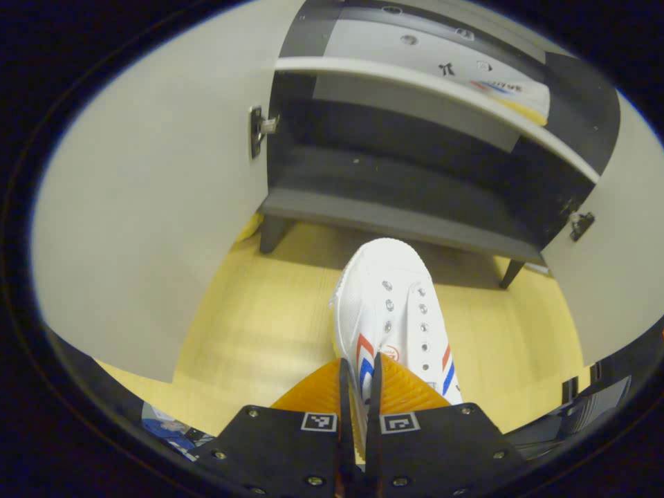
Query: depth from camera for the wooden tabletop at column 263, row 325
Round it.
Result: 24 centimetres.
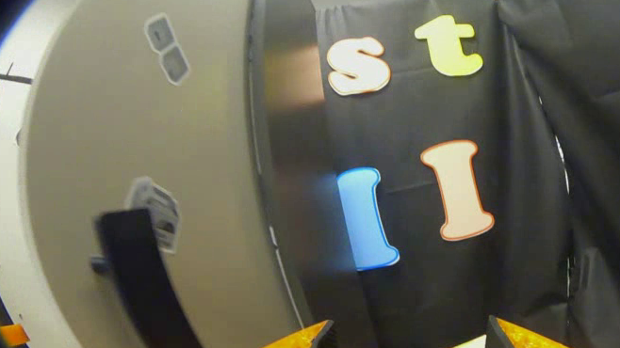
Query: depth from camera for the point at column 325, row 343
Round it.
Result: 12 centimetres.
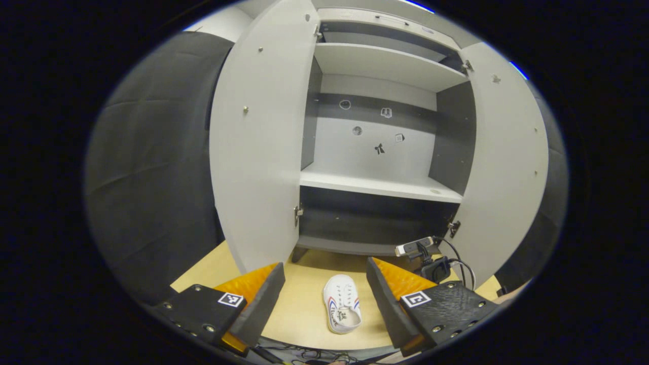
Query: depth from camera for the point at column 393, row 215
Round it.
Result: 52 centimetres.
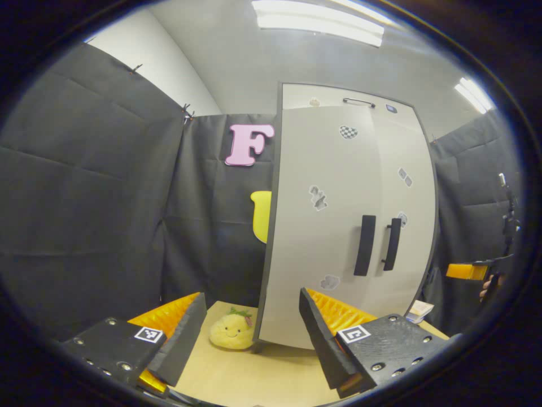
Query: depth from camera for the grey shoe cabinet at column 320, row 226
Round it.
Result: 43 centimetres.
